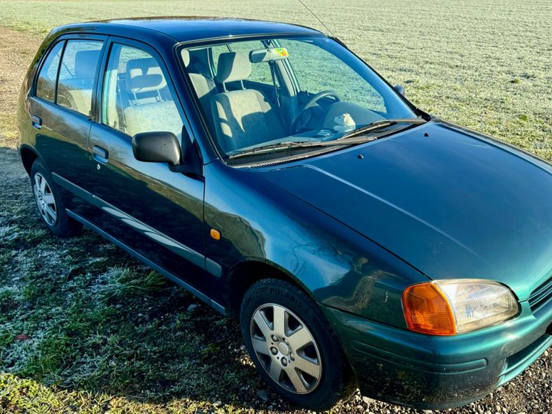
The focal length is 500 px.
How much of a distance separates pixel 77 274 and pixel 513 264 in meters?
3.01

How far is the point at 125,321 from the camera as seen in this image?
3.21 m

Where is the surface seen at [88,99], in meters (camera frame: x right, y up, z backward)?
(-1.26, 0.73, -3.46)

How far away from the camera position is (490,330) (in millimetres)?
1951

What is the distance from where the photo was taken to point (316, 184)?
2.39 m

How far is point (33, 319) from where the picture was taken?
10.8 ft

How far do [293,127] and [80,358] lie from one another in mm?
1822

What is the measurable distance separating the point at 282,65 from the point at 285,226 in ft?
5.93

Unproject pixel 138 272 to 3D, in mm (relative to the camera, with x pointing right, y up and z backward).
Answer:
(-1014, -482, -3754)

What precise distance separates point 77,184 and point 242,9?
32.3m

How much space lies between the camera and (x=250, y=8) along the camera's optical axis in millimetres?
33763

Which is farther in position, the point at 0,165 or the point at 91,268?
the point at 0,165

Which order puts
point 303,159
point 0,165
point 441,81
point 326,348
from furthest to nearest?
point 441,81
point 0,165
point 303,159
point 326,348

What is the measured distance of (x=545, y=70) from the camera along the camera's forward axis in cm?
1248

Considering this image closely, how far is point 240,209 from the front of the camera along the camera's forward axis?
241cm

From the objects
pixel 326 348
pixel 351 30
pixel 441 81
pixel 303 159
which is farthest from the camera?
pixel 351 30

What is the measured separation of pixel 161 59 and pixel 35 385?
1.91 meters

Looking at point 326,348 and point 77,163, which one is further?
point 77,163

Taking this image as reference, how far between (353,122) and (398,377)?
5.51 ft

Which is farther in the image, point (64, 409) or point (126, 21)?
point (126, 21)

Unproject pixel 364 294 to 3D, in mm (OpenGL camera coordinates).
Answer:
(360, -357, -2001)

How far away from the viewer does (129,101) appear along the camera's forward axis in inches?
125

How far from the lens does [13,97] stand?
9.76 m
